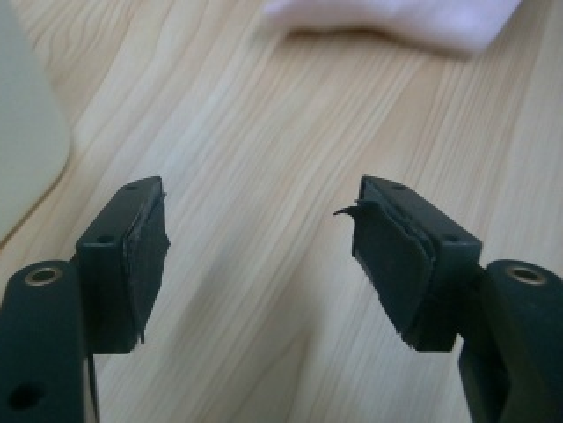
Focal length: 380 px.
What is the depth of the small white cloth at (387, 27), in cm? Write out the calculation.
Physical size ≈ 10.0 cm
Edges: (278, 27), (502, 27)
Size in the image = 502 - 278 = 224 px
Depth = focal length * physical size / size in the image = 380 * 10.0 / 224 = 17.0 cm
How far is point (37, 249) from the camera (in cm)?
12.9
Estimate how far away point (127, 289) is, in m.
0.075
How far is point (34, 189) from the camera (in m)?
0.130
